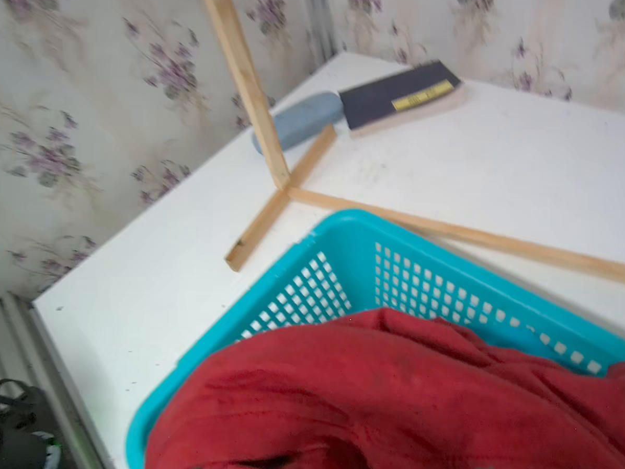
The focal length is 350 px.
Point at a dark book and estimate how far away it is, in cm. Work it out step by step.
Location: (398, 97)
Edge pixels: (345, 114), (459, 78)
Size in pixels = √((459 − 345)² + (114 − 78)²) = 120 px
Physical size ≈ 18.5 cm
Distance from the camera = focal length × physical size ÷ size in pixels = 350 × 18.5 ÷ 120 = 54.0 cm
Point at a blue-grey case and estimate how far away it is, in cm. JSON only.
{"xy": [300, 120], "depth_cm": 57.2}
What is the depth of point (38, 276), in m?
0.573
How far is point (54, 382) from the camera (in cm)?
43.5
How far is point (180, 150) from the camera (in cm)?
65.1
